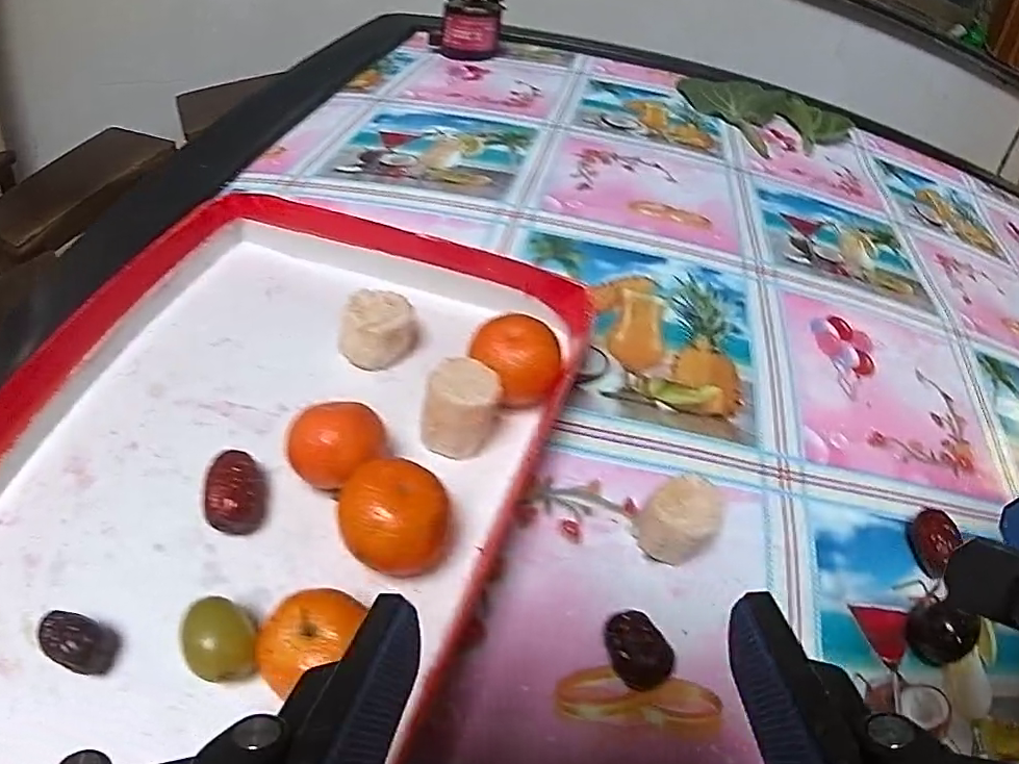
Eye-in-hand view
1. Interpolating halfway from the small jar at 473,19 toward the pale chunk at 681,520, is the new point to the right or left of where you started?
right
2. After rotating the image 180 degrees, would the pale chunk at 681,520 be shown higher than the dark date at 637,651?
no
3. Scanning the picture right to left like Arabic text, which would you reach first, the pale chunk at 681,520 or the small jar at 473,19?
the pale chunk
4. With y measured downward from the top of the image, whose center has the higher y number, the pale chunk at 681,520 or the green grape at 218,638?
the green grape
